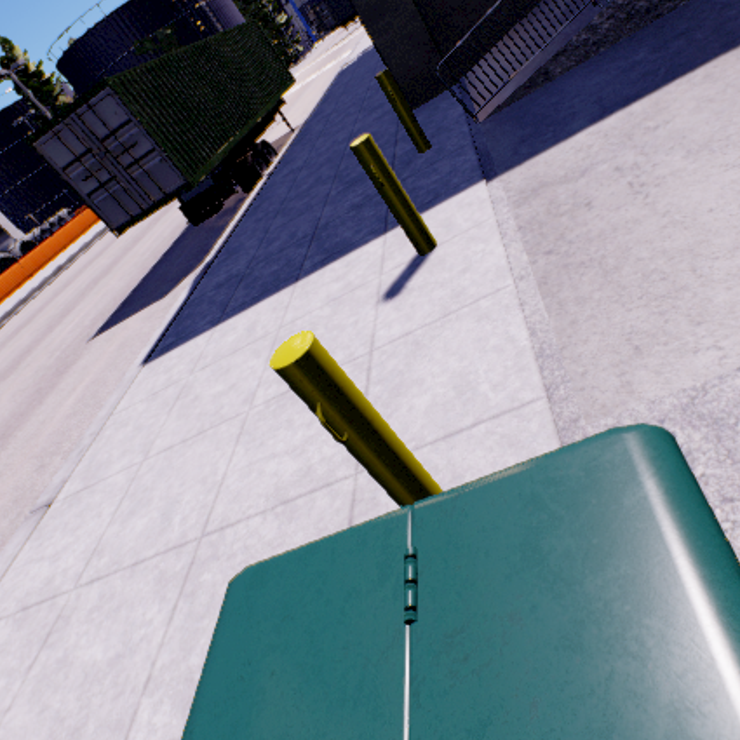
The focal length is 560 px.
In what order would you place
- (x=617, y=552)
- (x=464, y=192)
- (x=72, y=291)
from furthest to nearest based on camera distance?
(x=72, y=291)
(x=464, y=192)
(x=617, y=552)

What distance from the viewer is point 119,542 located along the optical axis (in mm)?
4567

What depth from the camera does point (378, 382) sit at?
4066 mm

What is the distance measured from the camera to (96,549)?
469cm

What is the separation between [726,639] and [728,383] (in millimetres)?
1920

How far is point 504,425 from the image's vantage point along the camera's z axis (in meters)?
3.02

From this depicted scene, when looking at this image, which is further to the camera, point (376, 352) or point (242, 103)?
point (242, 103)

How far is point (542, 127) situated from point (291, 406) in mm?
4209

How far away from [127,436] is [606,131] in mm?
5702

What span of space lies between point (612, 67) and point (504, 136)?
1.48 m

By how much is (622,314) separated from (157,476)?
3.97m

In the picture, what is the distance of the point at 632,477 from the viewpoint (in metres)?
1.15

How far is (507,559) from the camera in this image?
1194 millimetres

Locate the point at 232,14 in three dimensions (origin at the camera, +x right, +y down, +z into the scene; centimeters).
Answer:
(-1383, -3619, 5525)

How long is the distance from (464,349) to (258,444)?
177 centimetres

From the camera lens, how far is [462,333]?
389 cm

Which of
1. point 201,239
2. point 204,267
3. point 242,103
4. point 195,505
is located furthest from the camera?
point 242,103

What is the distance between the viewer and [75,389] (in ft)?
32.3

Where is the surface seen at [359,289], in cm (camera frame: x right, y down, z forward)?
(-9, -81, 547)

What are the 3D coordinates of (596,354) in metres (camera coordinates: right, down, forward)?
(1.28, -0.09, 3.04)

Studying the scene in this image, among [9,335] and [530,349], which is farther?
[9,335]

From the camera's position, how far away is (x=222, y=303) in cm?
777

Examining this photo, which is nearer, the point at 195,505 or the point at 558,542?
the point at 558,542
